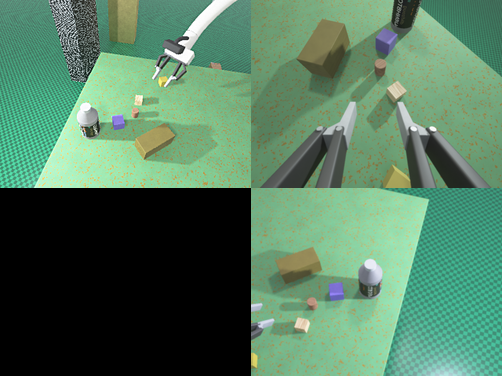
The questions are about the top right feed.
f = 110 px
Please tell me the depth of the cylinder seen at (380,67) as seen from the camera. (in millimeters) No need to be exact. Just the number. 231
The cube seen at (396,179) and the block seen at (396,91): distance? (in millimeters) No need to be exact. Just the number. 146
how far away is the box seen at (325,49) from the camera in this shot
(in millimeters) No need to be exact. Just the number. 220
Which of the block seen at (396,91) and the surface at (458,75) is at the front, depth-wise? block seen at (396,91)
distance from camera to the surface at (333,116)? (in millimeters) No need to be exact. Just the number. 229
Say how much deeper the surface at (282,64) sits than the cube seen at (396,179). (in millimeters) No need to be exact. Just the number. 106
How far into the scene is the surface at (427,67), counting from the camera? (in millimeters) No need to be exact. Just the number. 272
